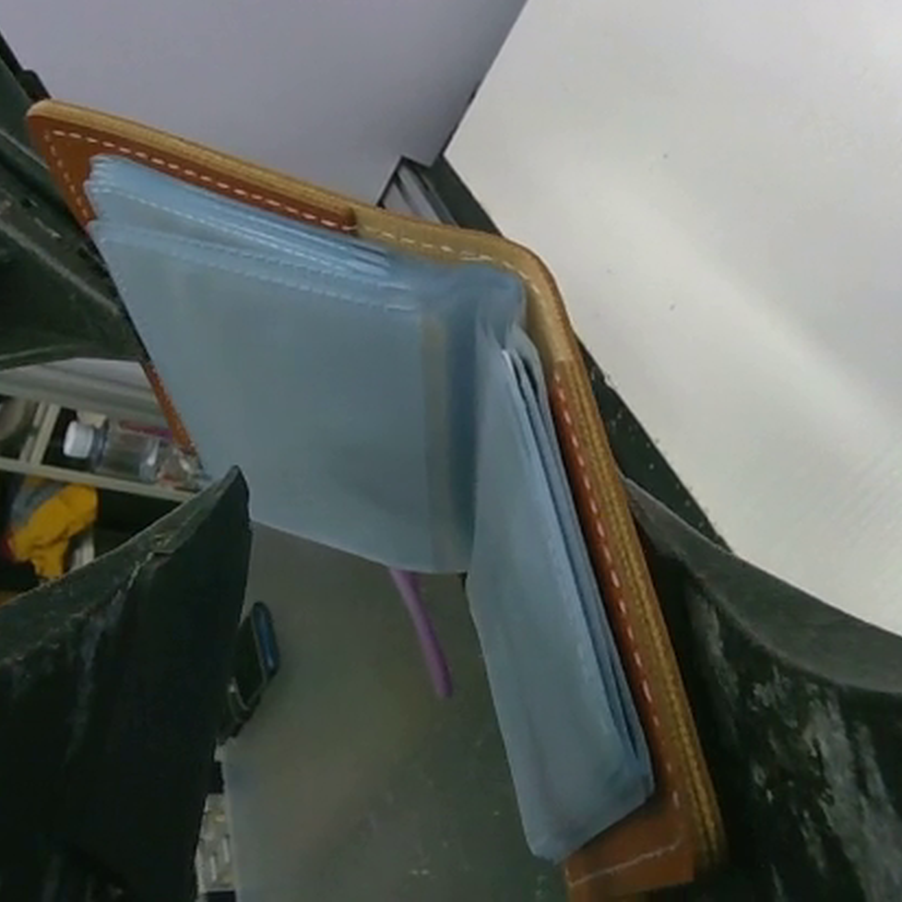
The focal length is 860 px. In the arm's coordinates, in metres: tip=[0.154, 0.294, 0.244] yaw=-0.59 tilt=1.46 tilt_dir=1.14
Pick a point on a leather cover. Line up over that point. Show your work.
Leather cover: pixel (667, 841)
Spot straight below the gripper: (423, 495)
Gap right in the picture ≈ 0.046 m
Gap up in the picture ≈ -0.055 m
Picture right, in the arm's axes = (cos(yaw), sin(yaw)) = (cos(-0.59), sin(-0.59)) = (0.831, -0.556)
Picture up, in the arm's axes = (-sin(yaw), cos(yaw)) = (0.556, 0.831)
Move = gap right · picture right + gap up · picture up = 0.046 · (0.831, -0.556) + (-0.055) · (0.556, 0.831) = (0.008, -0.071) m
Target = tip + move = (0.154, 0.294) + (0.008, -0.071) = (0.162, 0.223) m
Length of the move = √(0.008² + (-0.071)²) = 0.071 m
Lined up already (within 0.02 m)? 0.071 ≥ 0.02, so no
